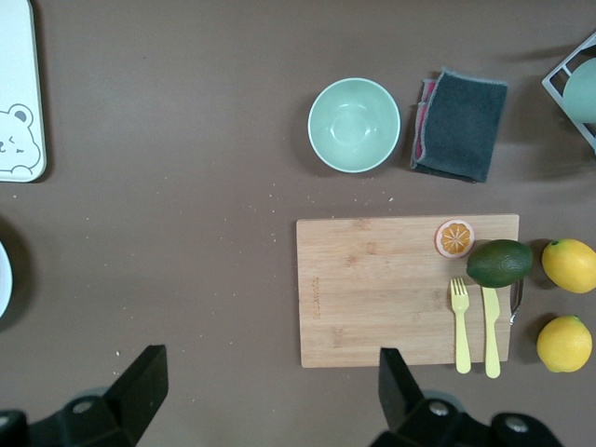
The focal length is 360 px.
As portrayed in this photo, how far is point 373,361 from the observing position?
0.569m

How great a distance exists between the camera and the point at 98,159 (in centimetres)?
53.2

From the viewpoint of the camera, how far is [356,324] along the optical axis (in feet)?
1.830

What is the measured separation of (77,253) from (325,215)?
0.390 m

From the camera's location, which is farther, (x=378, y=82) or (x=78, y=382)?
(x=78, y=382)

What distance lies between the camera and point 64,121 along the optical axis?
1.714ft

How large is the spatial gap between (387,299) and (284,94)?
33.9cm

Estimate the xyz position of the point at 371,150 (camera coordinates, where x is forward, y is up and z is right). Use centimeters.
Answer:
(49.5, 10.3, 9.7)

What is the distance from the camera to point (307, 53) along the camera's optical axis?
1.647 feet

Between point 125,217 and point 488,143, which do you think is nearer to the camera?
point 488,143

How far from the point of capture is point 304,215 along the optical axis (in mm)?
542

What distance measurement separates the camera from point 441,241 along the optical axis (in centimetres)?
52.8

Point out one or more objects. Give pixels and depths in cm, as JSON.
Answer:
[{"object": "cutting board", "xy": [391, 289], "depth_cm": 54.6}]

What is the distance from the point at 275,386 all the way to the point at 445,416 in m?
0.544

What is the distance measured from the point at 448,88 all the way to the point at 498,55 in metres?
0.091

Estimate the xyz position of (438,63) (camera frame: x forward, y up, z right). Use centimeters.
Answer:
(50.2, 22.6, 19.3)

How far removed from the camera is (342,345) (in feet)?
1.852

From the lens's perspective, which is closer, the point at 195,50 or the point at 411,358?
the point at 195,50
